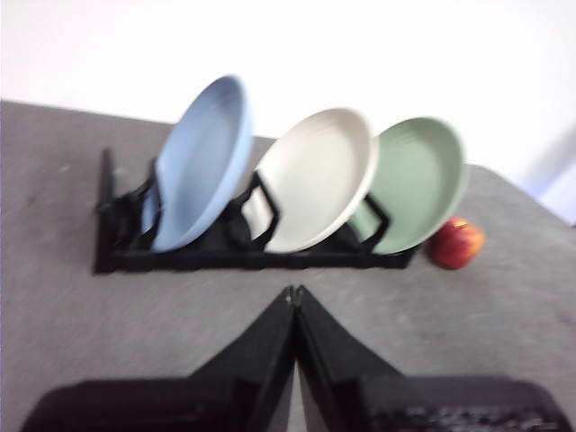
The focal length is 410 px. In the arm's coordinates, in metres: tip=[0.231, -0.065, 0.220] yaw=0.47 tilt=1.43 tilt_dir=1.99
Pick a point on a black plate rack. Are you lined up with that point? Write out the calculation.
Black plate rack: at (227, 247)
Going straight down, the gripper lands: below the image
Offset right in the image ≈ -0.025 m
Offset up in the image ≈ 0.311 m
Image right, in the arm's axes = (cos(yaw), sin(yaw)) = (cos(0.47), sin(0.47)) = (0.892, 0.453)
Image up, in the arm's axes = (-sin(yaw), cos(yaw)) = (-0.453, 0.892)
Move = offset right × image right + offset up × image up = -0.025 × (0.892, 0.453) + 0.311 × (-0.453, 0.892) = (-0.163, 0.266) m
Goal = tip + move = (0.231, -0.065) + (-0.163, 0.266) = (0.068, 0.201) m
Length of the move = √((-0.163)² + 0.266²) = 0.312 m
Lined up (within 0.02 m)? 0.312 ≥ 0.02, so no
